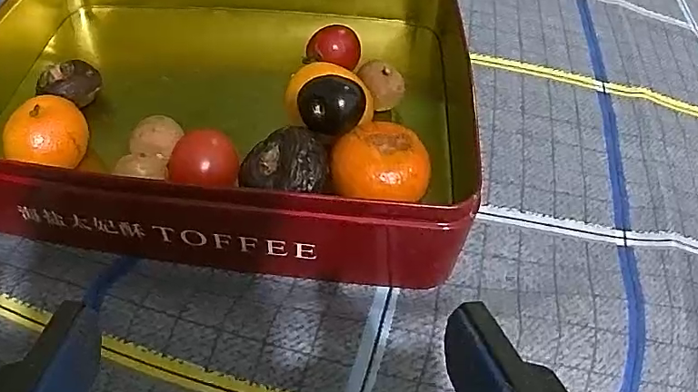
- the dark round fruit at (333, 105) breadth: 2.7 cm
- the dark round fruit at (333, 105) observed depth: 21.6 cm
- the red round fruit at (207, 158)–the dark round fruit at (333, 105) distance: 5.4 cm
